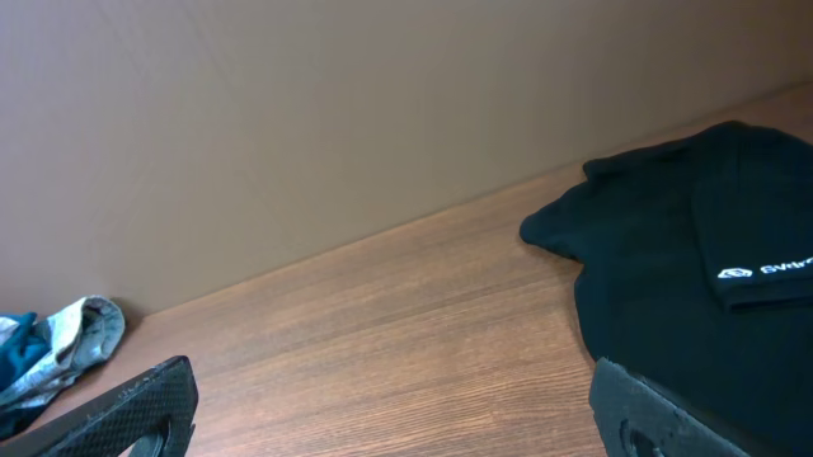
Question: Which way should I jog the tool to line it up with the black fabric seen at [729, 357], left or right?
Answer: right

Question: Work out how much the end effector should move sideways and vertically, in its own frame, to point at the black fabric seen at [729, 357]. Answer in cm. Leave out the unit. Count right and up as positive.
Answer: (20.8, -11.2)

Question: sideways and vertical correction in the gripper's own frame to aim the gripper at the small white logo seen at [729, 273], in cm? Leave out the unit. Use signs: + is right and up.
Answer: (24.7, -8.9)

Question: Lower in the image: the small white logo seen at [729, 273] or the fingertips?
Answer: the fingertips

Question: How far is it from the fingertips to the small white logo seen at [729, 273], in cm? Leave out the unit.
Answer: 32.8

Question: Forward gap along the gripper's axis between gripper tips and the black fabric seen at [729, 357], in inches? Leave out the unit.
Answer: 5.2

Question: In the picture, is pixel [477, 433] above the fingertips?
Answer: no

